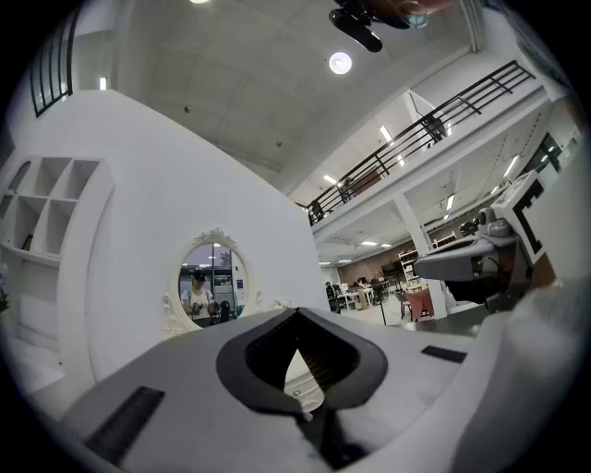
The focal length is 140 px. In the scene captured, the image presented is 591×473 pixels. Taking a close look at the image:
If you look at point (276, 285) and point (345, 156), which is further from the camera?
point (345, 156)

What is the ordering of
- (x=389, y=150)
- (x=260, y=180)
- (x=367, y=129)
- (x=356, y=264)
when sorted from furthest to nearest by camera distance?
(x=356, y=264) > (x=367, y=129) > (x=389, y=150) > (x=260, y=180)

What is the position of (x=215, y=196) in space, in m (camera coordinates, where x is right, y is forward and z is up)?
(-0.658, 1.026, 0.331)

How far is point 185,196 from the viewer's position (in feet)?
2.803

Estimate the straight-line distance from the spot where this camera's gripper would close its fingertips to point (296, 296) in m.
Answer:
1.125

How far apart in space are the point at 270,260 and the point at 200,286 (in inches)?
21.52

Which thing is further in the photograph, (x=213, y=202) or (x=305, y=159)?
(x=305, y=159)

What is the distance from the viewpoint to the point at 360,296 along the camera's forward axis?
5.346m

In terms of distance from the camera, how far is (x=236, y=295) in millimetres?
884

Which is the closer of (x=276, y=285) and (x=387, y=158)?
(x=276, y=285)

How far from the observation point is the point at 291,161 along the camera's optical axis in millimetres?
4878

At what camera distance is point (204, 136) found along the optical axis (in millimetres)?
3445

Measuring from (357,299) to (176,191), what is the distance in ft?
21.380

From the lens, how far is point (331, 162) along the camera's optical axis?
4884 mm

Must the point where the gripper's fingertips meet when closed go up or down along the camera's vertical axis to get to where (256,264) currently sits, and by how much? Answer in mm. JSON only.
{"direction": "down", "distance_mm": 159}

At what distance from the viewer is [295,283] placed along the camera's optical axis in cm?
118.9

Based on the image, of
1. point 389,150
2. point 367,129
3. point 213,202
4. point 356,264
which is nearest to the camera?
point 213,202

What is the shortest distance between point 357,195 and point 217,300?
3.445 m

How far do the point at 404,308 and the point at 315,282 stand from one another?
147.92 inches

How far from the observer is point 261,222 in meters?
1.232

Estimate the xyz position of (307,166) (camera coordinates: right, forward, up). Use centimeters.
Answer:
(44.9, 494.7, 265.6)

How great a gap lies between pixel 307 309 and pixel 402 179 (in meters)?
3.376

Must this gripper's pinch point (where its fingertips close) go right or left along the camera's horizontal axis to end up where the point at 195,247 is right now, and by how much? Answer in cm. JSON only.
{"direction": "left", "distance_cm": 66.2}

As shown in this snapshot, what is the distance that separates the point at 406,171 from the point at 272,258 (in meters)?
3.018

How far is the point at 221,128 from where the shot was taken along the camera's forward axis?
339.7 centimetres

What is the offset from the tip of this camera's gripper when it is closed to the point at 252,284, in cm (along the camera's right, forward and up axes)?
(-31.4, 81.7, -28.0)

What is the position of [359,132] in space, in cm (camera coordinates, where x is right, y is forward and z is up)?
(214.0, 381.6, 351.5)
